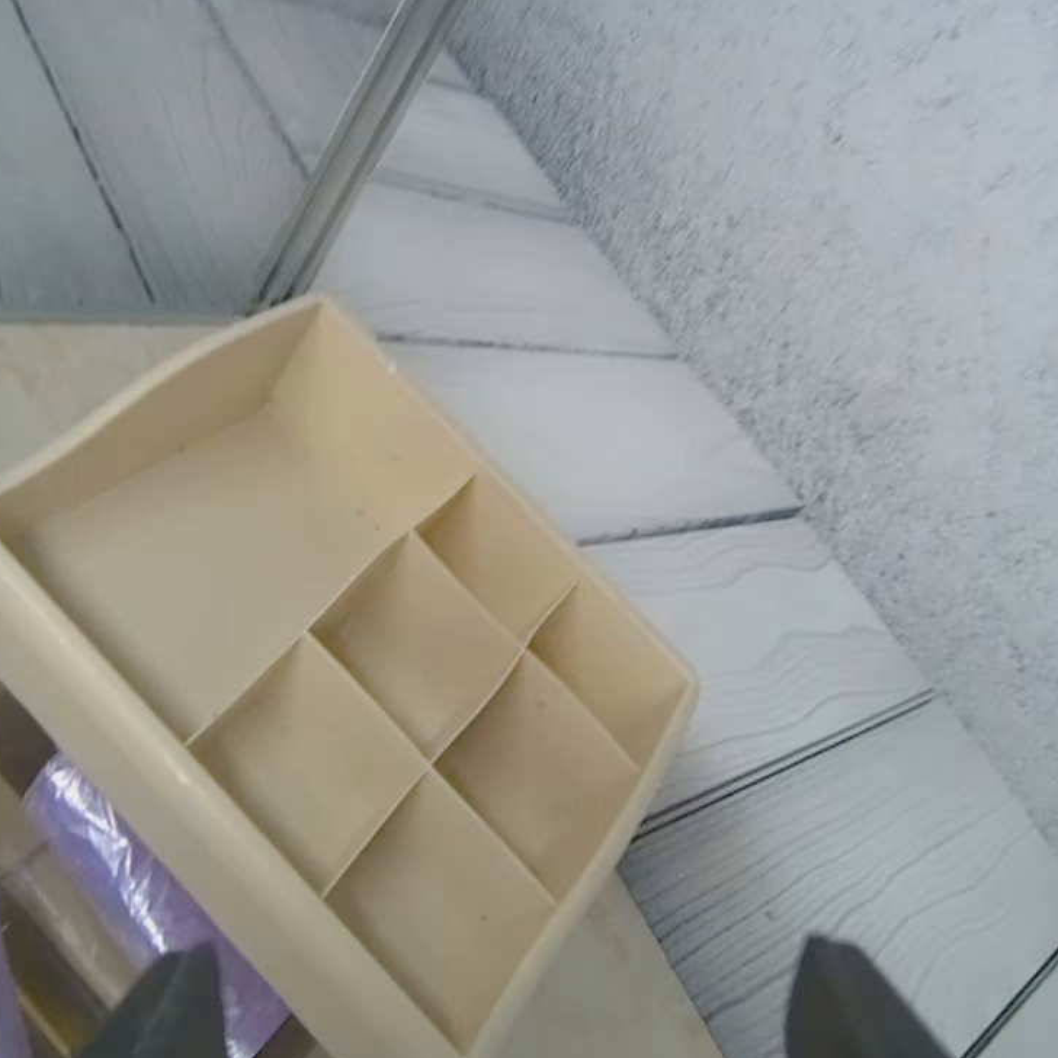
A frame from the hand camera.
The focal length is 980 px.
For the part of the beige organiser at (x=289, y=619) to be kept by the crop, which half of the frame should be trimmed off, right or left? Right.
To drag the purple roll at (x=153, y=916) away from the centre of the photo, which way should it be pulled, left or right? Left.
